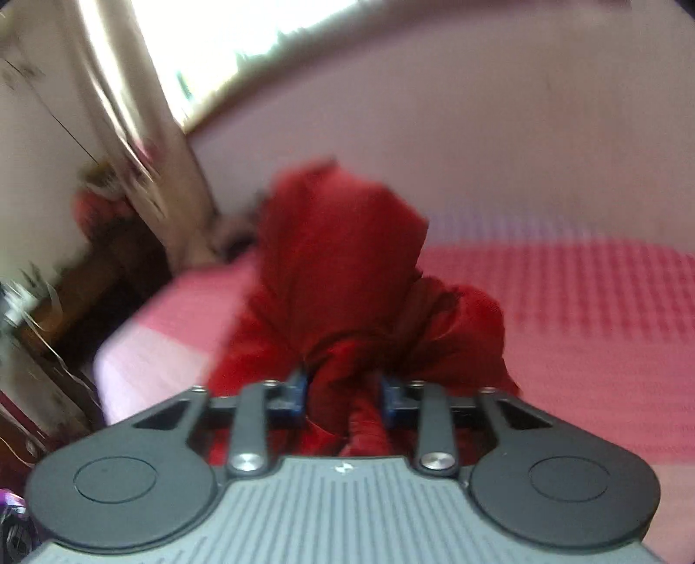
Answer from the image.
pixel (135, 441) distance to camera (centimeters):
6.0
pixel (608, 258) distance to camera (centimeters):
32.5
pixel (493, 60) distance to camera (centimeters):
30.2
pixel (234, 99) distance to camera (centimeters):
59.7
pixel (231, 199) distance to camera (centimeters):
87.0
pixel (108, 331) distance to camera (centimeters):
110.4
